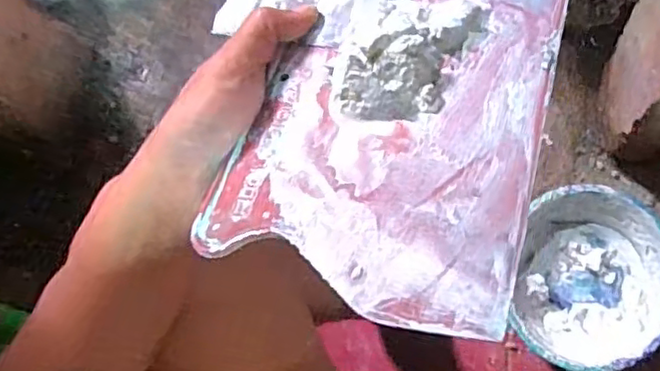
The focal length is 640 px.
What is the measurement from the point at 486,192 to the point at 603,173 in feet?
2.012

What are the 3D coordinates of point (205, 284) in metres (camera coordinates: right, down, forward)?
(-0.059, 0.049, 0.360)

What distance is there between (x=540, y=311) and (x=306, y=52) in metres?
0.543

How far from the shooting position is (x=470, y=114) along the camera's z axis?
0.258 m

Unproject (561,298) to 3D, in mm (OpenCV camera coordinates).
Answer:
(280, 138, 748)

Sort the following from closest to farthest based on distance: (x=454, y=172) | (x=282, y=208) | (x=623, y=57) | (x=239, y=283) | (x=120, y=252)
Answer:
(x=454, y=172), (x=282, y=208), (x=120, y=252), (x=239, y=283), (x=623, y=57)

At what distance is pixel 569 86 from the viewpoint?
78.7 cm

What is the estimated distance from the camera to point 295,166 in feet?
0.945

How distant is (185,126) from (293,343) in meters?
0.158

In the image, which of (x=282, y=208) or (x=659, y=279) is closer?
(x=282, y=208)

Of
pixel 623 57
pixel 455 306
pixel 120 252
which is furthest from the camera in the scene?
pixel 623 57

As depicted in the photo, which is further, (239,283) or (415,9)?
(239,283)

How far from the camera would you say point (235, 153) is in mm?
308

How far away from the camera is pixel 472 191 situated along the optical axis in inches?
9.51

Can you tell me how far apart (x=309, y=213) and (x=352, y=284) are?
40mm

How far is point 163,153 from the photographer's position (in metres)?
0.304

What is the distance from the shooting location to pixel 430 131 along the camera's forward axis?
0.264 m

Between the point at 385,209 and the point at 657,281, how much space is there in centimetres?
57.3

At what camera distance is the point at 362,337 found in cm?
76.1

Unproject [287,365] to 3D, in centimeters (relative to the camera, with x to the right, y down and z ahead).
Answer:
(-2.0, 10.2, 39.8)

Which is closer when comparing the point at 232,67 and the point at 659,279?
the point at 232,67

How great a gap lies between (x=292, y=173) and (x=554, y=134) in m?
0.593

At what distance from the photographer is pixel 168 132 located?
11.92 inches
